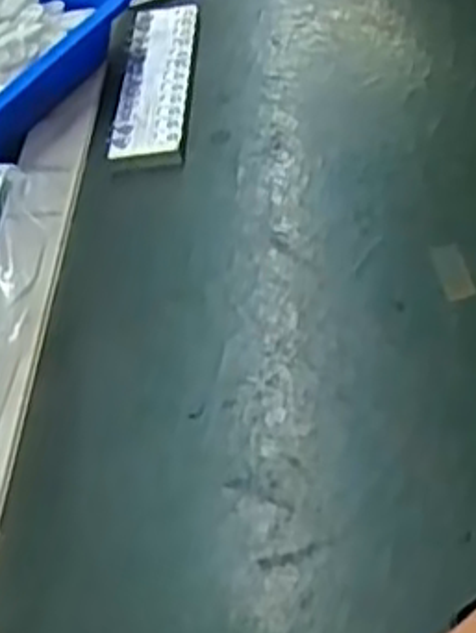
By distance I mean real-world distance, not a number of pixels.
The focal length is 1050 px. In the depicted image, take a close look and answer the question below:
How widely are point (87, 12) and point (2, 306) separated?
228 millimetres

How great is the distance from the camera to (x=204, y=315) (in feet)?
1.614

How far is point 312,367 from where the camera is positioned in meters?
0.458

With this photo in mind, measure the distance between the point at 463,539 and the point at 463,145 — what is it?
0.227m

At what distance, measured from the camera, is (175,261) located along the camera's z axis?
0.521 m

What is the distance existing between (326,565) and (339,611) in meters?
0.019

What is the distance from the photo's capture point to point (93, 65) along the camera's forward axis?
622 mm

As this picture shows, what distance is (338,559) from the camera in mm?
396

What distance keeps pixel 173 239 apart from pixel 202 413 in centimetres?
11.0

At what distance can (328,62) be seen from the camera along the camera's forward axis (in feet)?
1.977

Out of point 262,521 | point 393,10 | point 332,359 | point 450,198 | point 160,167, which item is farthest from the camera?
point 393,10

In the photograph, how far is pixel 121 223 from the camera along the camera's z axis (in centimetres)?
55.0

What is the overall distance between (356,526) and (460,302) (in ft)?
0.392

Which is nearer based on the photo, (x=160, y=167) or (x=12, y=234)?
(x=12, y=234)

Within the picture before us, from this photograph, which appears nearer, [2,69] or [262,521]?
[262,521]

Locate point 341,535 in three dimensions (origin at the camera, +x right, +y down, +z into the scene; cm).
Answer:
(3.9, 8.2, 40.2)

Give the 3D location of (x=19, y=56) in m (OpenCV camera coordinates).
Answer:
(-0.122, -0.145, 0.585)

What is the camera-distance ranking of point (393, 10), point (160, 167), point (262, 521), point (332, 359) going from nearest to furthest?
point (262, 521) < point (332, 359) < point (160, 167) < point (393, 10)

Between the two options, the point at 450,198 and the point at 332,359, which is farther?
the point at 450,198

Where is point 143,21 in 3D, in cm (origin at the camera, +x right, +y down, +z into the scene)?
(-6.0, -18.5, 65.0)

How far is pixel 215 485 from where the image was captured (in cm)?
43.3

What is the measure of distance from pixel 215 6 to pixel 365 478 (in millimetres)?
361

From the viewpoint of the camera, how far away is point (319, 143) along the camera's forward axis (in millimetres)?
549
